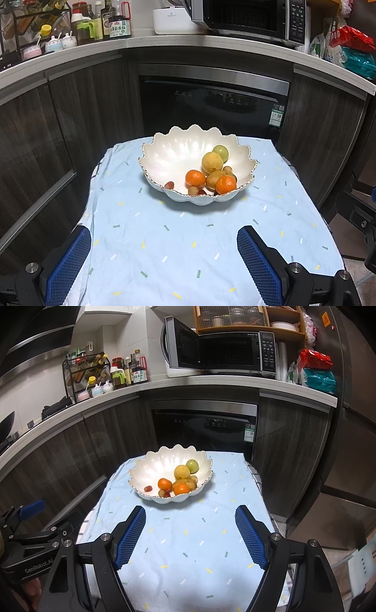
depth to the surface at (265, 57): 55 centimetres
the white scalloped bowl at (163, 154) camera distance: 52 centimetres
depth at the fruits at (214, 176): 44 centimetres
the surface at (162, 194) vs the pale blue tablecloth at (182, 275) nearer camera: the pale blue tablecloth at (182, 275)
